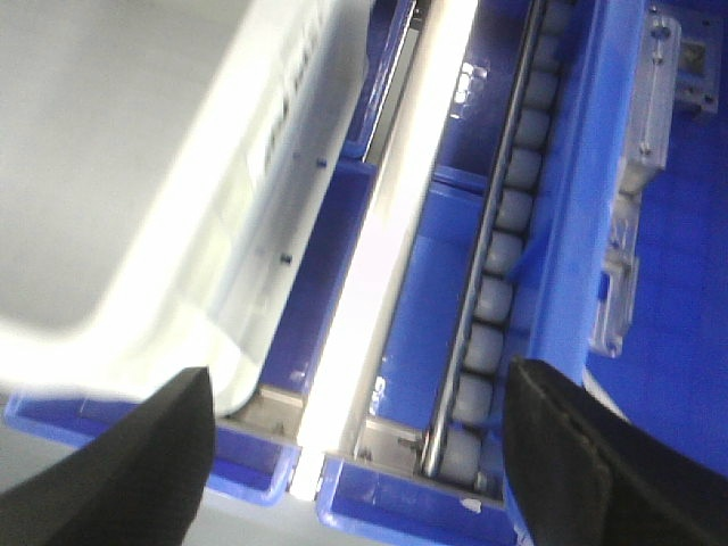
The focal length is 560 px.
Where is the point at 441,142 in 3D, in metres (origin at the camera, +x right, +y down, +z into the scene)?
(0.055, -0.078, 0.394)

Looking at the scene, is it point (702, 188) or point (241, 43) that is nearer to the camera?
point (241, 43)

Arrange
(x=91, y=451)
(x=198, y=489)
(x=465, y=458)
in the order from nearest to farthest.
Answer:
(x=91, y=451) → (x=198, y=489) → (x=465, y=458)

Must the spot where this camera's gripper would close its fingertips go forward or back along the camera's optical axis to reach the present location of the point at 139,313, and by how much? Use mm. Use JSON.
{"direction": "forward", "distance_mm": 51}

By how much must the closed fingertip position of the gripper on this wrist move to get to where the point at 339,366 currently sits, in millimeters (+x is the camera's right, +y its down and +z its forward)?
(-15, 38, 217)

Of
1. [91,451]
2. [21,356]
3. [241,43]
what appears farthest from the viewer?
[241,43]

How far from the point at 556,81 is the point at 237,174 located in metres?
0.31

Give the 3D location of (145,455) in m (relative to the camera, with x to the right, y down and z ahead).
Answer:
(-0.033, 0.030, 0.084)

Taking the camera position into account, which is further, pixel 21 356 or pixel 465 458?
pixel 465 458

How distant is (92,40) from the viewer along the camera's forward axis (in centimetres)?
40.5

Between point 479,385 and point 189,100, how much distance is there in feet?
0.90

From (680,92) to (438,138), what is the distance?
0.20 meters

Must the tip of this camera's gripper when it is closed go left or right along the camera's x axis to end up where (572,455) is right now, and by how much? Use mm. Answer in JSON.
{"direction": "right", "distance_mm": 34}

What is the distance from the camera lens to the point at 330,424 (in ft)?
1.09

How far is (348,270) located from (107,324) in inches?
7.87

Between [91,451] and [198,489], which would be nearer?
[91,451]

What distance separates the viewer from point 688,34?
0.44 m

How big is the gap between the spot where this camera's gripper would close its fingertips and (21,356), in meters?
0.11

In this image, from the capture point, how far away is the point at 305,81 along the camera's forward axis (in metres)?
0.28

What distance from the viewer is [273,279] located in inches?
14.18

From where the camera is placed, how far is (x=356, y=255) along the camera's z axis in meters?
0.36

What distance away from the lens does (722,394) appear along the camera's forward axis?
356 millimetres

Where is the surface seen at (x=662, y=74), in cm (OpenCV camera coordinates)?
(20.4, -12.3, 38.6)

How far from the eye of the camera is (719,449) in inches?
13.04

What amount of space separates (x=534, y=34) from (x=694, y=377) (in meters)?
0.28

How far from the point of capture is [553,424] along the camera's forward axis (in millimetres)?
99

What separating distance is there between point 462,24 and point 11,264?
345 mm
